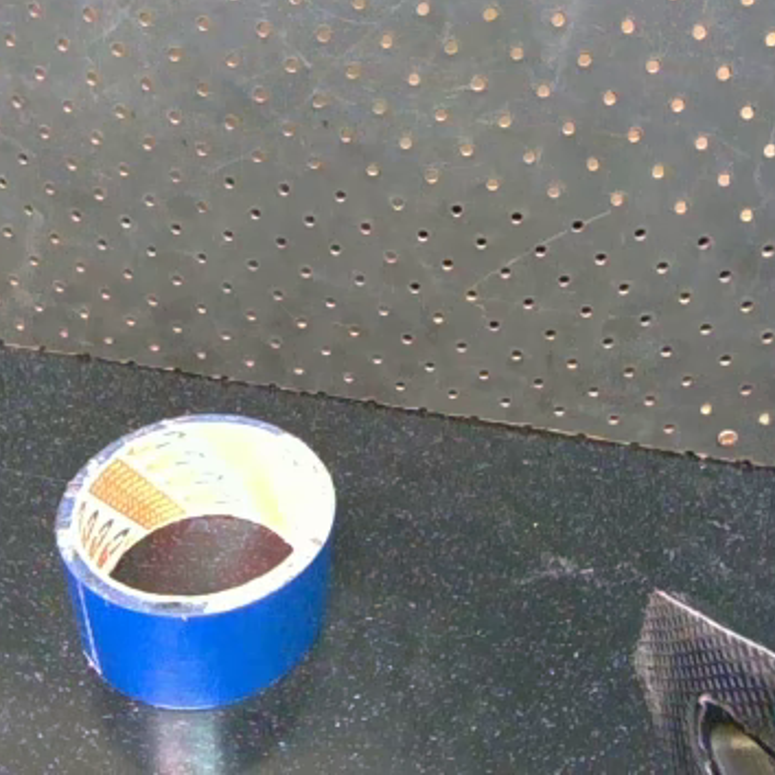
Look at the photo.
Q1. How far ahead of the fingertips, along the approach axis, is the tape roll at <193, 522>?
A: 28.4 cm B: 52.3 cm C: 8.4 cm D: 15.4 cm
A1. D

Q2. What is the remaining forward travel for the fingers to reach the pegboard at <611, 213>?
A: 45.9 cm B: 22.2 cm
A2. B

Q3. lateral offset of the pegboard at <611, 213> from the gripper fingers?
A: right: 12.0 cm B: left: 12.0 cm
A3. A

